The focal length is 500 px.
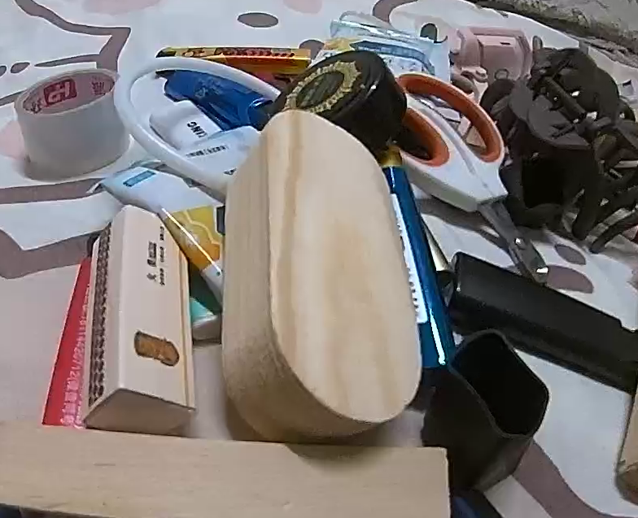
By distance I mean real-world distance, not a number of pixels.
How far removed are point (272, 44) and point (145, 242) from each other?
196mm

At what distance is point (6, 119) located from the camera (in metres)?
0.202

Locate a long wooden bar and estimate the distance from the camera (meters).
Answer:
(217,484), 0.087 meters

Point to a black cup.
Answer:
(484, 406)

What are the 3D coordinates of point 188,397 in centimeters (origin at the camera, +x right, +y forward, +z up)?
(-2.6, 9.7, -2.8)

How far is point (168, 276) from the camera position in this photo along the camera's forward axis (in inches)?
4.48

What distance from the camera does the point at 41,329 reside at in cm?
12.0

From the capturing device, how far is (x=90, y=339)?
0.335 feet

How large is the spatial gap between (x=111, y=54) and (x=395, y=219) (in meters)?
0.211

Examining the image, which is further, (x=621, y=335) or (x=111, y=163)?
(x=111, y=163)

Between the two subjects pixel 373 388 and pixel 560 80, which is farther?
pixel 560 80

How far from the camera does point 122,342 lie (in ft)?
0.307

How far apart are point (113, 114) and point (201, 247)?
0.283 ft

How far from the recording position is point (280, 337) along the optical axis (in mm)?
91

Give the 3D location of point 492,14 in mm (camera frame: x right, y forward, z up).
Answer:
(139, 340, 192)

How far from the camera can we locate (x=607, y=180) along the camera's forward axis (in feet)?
0.593

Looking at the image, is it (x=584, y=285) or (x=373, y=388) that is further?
(x=584, y=285)

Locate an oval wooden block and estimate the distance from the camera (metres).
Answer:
[318, 283], 0.102 metres

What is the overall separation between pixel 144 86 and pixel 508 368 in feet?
0.668

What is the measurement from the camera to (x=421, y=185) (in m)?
0.175
